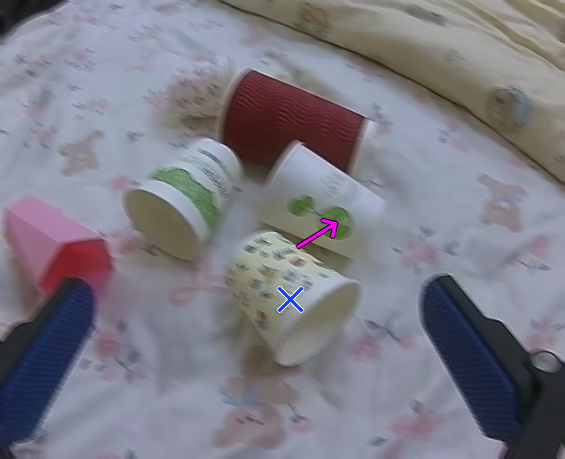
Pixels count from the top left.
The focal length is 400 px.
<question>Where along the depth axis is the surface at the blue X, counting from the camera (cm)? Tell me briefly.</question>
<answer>22.7 cm, roughly.</answer>
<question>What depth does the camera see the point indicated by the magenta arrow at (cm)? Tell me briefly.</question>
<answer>About 28.1 cm from the camera.</answer>
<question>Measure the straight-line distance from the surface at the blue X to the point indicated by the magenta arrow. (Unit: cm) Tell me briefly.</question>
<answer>Straight line: 7.7 cm.</answer>
